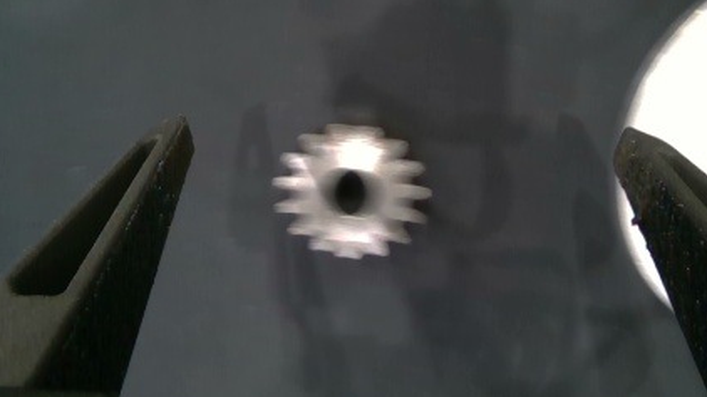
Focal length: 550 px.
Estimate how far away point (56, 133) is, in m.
0.192
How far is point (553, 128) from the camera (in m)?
0.179
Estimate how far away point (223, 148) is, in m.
0.189
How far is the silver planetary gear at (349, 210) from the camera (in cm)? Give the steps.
Real size ≈ 4.0 cm
Edges: (345, 257), (357, 128)
Size in the image = √((357 - 345)² + (257 - 128)²) = 130 px
Distance = focal length · real size / size in the image = 550 · 4.0 / 130 = 16.9 cm
